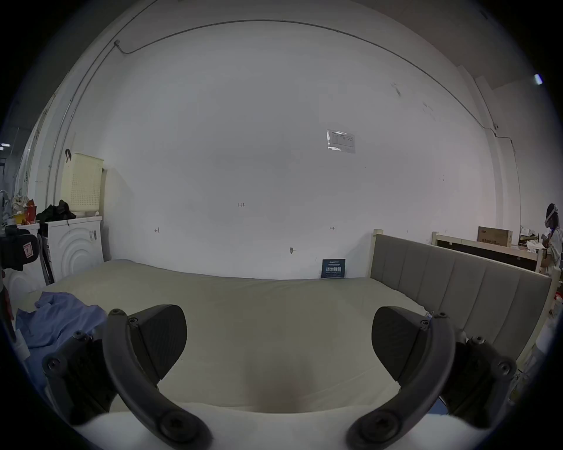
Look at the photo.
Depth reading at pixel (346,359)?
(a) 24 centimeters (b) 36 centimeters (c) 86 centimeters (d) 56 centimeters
b
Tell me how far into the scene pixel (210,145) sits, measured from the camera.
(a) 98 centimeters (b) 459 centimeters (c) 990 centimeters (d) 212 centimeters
a
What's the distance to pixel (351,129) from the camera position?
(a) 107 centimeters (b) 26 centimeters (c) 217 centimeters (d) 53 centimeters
a
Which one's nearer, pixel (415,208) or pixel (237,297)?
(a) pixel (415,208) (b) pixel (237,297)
b
